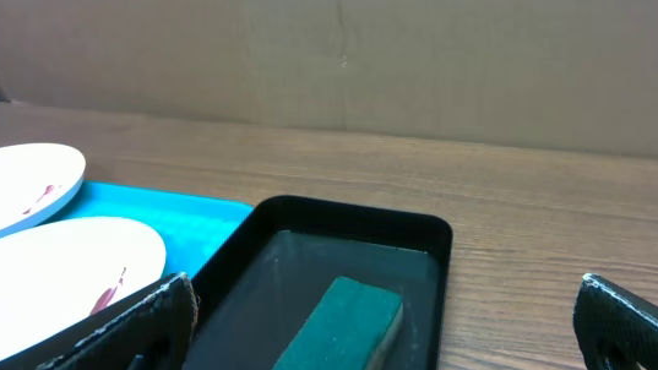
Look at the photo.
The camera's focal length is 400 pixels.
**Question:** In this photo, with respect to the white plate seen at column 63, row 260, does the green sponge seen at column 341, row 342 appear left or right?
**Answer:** Right.

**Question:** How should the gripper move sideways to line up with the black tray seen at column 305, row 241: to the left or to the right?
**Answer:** Left.

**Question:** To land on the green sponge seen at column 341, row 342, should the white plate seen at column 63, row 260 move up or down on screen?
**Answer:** Down.

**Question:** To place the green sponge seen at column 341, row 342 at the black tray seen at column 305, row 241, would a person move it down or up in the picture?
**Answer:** Up.

